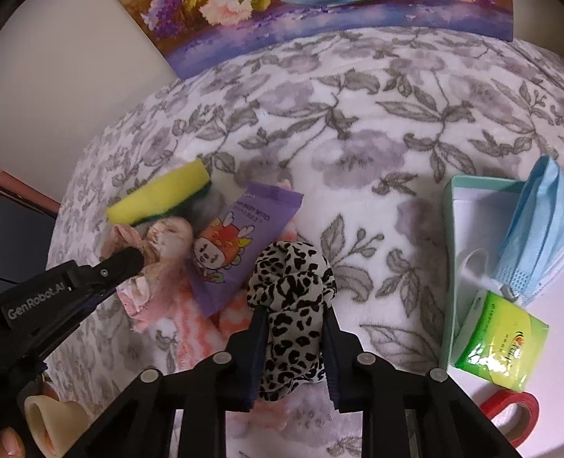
- Say which is nearer to the lens: the spot at pixel column 398, row 61 or the spot at pixel column 312, row 59.
- the spot at pixel column 398, row 61
- is the camera less than 0.4 metres away from the spot at pixel column 346, row 49
- yes
- Along the viewing direction, how far away is the spot at pixel column 243, row 125? (Unit: meters) No need to be exact.
- around 0.24 metres
- Along the optical axis, what's the offset from the spot at pixel column 293, row 359 to the spot at pixel column 202, row 176? (Unit: meters) No need to be exact.
- around 0.11 metres
- Find the distance between the spot at pixel column 348, row 112 and the camera. (Unit: meters) No need to be exact.
- around 0.20 metres
- Checking: how far is the spot at pixel column 398, row 61 from the spot at pixel column 202, row 176? (Unit: meters) No need to be exact.
- around 0.24 metres
